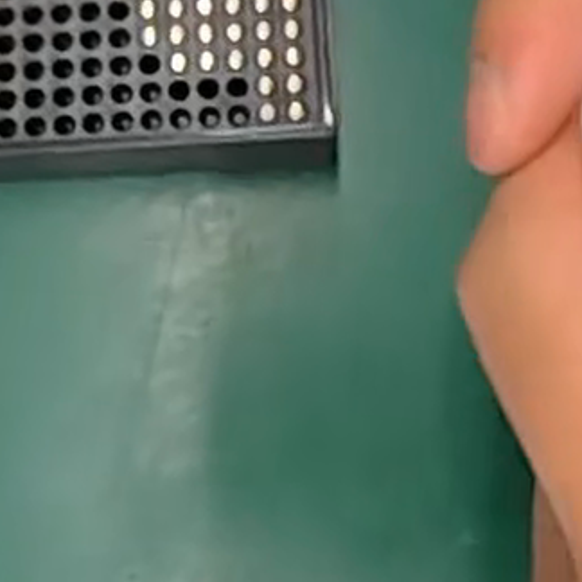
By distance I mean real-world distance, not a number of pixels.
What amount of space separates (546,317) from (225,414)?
0.140 metres

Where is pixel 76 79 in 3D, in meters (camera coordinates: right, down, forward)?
(-0.045, -0.044, 0.285)

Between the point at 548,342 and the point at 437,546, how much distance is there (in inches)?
5.32

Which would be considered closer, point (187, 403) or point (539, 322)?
point (539, 322)

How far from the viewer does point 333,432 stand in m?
0.292

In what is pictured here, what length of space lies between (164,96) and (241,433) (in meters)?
0.072

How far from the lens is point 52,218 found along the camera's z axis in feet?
0.974

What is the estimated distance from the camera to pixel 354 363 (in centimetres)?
29.5

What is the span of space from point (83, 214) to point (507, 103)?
143mm

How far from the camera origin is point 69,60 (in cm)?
28.5

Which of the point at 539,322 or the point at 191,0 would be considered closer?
the point at 539,322

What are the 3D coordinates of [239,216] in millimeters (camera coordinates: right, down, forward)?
(-11, -16, 296)

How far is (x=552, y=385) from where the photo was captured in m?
0.156

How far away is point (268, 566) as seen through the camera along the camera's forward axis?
284 mm

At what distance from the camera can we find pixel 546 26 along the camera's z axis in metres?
0.170

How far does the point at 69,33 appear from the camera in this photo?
0.286 m

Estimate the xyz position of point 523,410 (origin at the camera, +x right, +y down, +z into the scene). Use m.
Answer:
(0.026, 0.013, 0.157)

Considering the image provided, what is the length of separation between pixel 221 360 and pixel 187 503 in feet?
0.099

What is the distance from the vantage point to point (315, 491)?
0.948 feet
